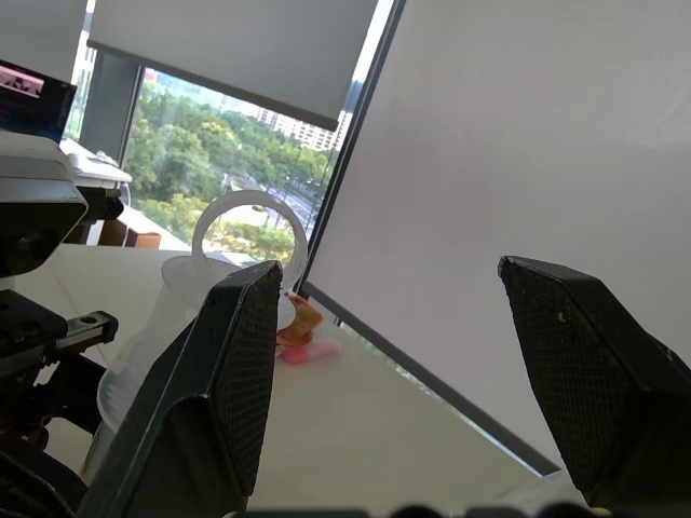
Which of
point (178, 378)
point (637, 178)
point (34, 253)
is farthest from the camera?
point (637, 178)

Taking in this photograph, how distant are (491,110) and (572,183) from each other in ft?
0.607

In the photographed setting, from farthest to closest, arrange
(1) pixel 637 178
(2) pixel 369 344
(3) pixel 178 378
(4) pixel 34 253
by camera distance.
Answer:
(2) pixel 369 344, (1) pixel 637 178, (4) pixel 34 253, (3) pixel 178 378

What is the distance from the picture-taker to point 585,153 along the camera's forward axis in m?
0.619

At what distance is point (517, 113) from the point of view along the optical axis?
684 mm

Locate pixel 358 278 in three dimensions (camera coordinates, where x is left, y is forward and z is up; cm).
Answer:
(-4.3, 90.9, -3.6)

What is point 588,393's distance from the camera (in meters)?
0.067

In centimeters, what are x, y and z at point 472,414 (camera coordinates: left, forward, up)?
(-22.0, 70.3, -25.2)

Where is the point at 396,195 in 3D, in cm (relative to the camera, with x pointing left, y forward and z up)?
(-11.4, 83.6, 13.0)

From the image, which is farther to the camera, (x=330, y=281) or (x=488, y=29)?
(x=330, y=281)

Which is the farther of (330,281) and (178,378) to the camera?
(330,281)

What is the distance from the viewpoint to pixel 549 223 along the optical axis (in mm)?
649

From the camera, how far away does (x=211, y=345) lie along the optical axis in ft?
0.219

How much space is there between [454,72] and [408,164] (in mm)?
179

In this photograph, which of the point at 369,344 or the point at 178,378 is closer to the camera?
the point at 178,378

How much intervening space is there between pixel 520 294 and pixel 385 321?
77.6 centimetres

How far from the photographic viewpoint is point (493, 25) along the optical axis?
0.713 meters

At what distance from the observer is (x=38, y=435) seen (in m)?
0.161

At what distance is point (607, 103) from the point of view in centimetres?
60.4

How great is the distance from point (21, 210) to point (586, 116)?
0.702 metres

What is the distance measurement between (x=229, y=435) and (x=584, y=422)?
0.057m

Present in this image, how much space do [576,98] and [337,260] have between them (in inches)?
21.01

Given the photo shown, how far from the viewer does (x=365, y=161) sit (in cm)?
89.0
